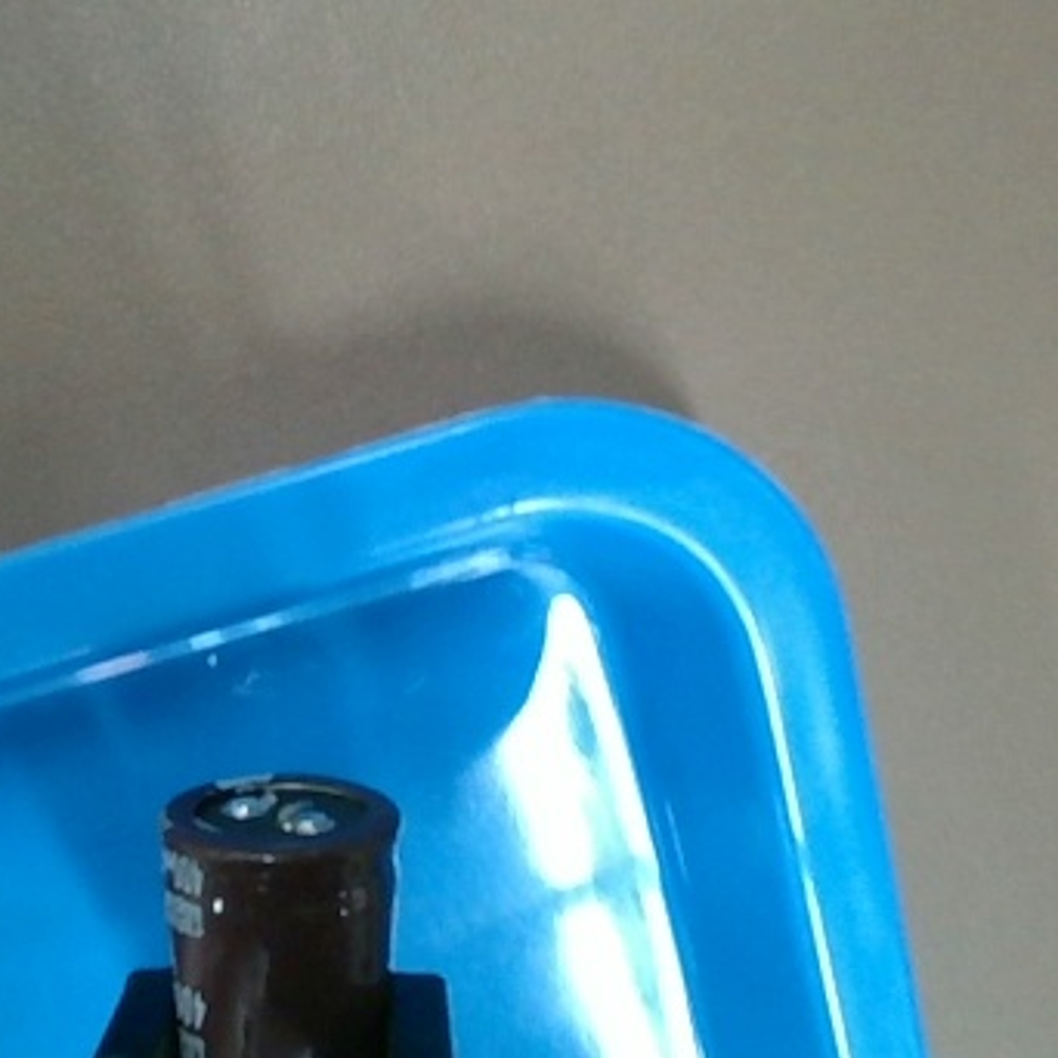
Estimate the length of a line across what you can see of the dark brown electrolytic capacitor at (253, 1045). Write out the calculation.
Actual size ≈ 2.5 cm
Edges: (177, 1045), (388, 1045)
Size in the image = 388 - 177 = 211 px
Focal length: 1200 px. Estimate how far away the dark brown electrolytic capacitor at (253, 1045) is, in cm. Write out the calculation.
Distance = focal length × actual size / size in the image = 1200 × 2.5 / 211 = 14.2 cm
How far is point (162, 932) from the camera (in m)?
0.184
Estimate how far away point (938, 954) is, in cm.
19.6
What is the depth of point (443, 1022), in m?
0.147
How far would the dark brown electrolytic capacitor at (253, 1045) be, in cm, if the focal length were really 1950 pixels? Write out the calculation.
Distance = focal length × actual size / size in the image = 1950 × 2.5 / 211 = 23.1 cm
